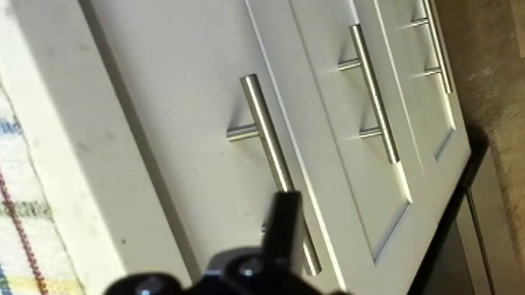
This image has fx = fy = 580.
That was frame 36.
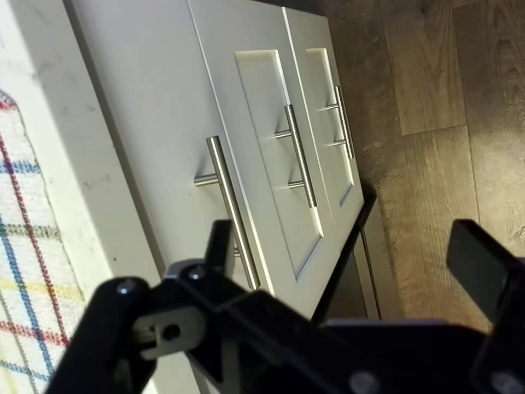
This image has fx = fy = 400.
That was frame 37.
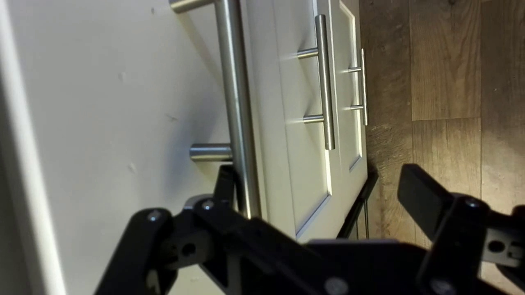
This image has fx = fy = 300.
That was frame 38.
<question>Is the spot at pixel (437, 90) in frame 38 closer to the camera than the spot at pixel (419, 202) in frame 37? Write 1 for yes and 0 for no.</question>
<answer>1</answer>
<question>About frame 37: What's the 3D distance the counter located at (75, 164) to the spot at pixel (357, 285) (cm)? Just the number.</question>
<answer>66.4</answer>
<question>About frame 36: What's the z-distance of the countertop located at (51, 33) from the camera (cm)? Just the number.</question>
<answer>29.9</answer>
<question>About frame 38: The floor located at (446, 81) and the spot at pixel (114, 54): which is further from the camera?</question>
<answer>floor located at (446, 81)</answer>
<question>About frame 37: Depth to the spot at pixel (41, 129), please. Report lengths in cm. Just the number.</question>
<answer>24.8</answer>
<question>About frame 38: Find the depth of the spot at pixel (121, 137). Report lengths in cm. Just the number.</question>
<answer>13.8</answer>
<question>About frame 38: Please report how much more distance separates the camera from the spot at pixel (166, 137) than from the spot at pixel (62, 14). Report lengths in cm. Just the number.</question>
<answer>4.5</answer>
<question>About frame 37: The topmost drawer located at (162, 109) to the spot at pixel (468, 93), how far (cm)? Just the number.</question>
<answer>86.0</answer>
